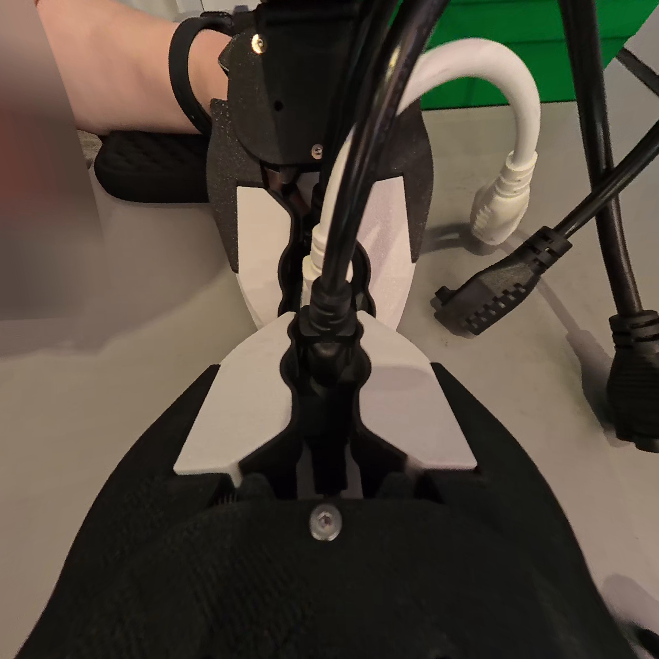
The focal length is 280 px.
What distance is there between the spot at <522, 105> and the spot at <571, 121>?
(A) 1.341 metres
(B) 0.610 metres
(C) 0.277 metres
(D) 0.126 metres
C
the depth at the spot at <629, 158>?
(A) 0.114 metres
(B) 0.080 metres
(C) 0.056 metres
A
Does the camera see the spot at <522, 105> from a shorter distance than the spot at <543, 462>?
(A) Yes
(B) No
A
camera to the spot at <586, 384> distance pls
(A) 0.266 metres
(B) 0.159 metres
B
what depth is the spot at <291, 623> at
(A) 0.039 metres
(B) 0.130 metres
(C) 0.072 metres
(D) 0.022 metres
A
